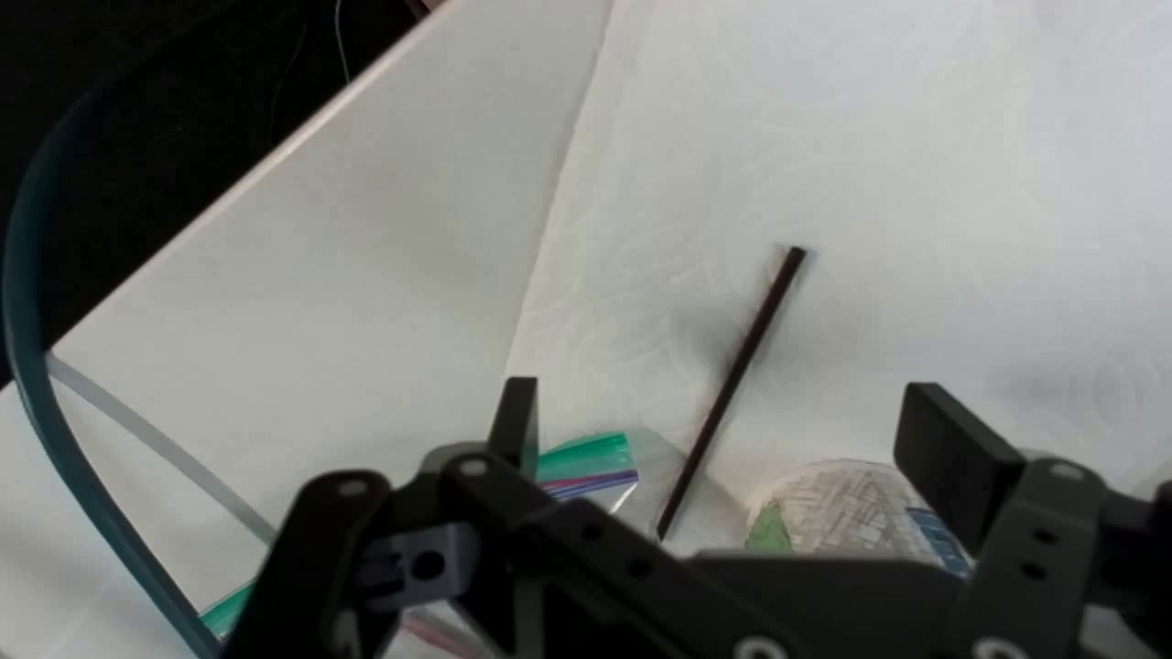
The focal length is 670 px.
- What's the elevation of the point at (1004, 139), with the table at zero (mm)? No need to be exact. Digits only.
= 0
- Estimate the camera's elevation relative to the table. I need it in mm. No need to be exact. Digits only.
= 157
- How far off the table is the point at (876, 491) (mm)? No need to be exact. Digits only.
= 15
